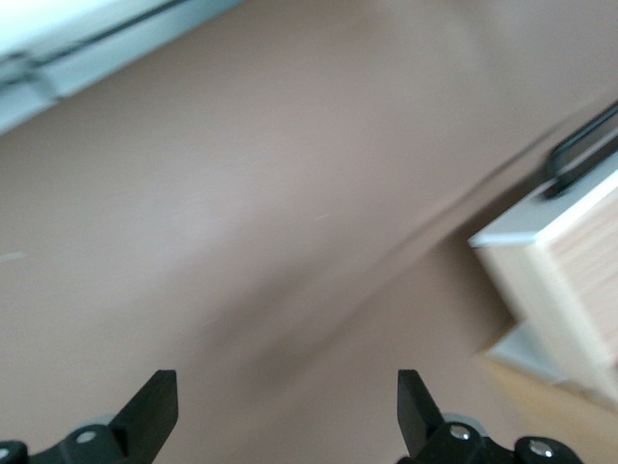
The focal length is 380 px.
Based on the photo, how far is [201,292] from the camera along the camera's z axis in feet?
1.252

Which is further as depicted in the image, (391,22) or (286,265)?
(391,22)

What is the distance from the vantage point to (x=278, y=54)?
0.399m

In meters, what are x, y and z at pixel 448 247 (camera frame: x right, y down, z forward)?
(0.165, 0.014, 0.452)

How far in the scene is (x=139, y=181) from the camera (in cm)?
36.6

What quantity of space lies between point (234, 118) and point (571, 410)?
45.0 centimetres

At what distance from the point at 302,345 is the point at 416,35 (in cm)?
38.2

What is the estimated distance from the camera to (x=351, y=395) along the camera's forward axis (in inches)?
16.67

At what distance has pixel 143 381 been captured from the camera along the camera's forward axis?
1.212 feet

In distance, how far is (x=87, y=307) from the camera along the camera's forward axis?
0.356 metres

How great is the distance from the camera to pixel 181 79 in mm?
374

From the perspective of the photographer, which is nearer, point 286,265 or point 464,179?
point 286,265

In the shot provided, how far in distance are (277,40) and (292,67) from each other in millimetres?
32

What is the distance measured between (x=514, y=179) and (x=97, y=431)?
1.667 ft

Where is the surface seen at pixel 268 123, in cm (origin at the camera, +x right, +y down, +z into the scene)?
(-4.6, -12.0, 39.6)

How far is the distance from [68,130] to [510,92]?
0.508 meters

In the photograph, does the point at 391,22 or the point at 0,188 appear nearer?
the point at 0,188

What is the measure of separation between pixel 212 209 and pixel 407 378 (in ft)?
0.955

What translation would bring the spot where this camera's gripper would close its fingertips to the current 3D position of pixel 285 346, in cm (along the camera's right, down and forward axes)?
(-1.8, 5.7, 24.0)

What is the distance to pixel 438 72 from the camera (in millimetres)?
447

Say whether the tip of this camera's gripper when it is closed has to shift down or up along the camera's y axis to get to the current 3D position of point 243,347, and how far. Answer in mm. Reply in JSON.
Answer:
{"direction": "down", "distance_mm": 55}

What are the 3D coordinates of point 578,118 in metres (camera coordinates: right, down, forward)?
(0.363, -0.160, 0.504)

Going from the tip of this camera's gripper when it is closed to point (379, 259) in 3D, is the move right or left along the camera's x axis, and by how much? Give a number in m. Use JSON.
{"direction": "right", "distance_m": 0.087}

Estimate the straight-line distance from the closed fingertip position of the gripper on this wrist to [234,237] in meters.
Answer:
0.243

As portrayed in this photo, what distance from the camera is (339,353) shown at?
419 mm

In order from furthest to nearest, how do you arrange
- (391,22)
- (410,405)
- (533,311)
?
(391,22) > (533,311) > (410,405)

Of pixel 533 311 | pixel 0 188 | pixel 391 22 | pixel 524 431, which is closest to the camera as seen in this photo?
pixel 0 188
